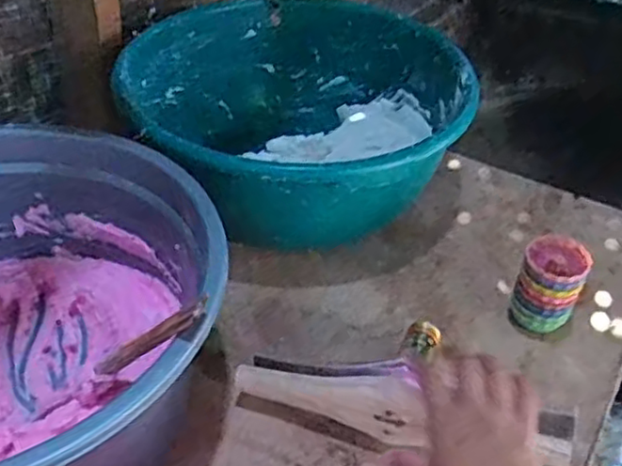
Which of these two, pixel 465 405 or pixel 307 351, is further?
pixel 307 351

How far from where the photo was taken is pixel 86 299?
72.2 cm

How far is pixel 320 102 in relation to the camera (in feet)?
3.468

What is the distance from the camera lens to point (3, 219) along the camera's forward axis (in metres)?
0.749

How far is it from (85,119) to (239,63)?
23.9 cm

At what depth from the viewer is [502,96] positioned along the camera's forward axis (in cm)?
222.6

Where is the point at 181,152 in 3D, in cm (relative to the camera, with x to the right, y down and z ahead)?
(-13.5, -8.3, 70.0)

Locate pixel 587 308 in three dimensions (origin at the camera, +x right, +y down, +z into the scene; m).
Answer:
(0.313, 0.086, 0.758)

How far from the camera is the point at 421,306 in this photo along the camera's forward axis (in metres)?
0.758

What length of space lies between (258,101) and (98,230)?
0.398 metres

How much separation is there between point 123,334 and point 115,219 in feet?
0.406

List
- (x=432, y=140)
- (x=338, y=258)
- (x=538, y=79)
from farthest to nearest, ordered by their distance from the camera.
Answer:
(x=538, y=79) > (x=338, y=258) > (x=432, y=140)

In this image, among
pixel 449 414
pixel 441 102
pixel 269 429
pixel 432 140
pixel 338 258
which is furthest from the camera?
pixel 441 102

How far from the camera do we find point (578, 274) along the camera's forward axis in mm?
692

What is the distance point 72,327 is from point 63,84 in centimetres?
39.8

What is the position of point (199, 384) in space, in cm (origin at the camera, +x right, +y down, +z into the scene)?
(-11.2, 15.3, 67.9)

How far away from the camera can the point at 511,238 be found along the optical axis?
857mm

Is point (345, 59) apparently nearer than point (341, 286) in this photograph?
No

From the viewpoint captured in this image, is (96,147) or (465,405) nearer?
(465,405)

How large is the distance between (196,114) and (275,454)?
1.820 feet

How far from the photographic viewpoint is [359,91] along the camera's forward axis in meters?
1.028

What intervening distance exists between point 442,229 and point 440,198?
0.059 metres

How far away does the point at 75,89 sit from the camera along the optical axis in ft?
3.109
